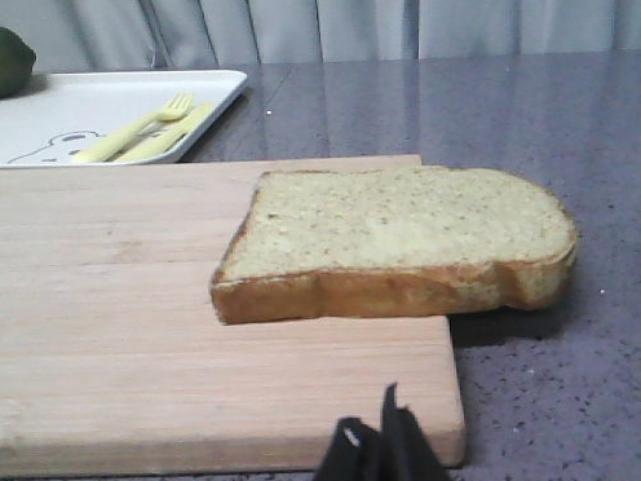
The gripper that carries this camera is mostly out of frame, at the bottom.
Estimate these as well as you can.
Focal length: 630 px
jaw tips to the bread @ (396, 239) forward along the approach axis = 5.9 in.
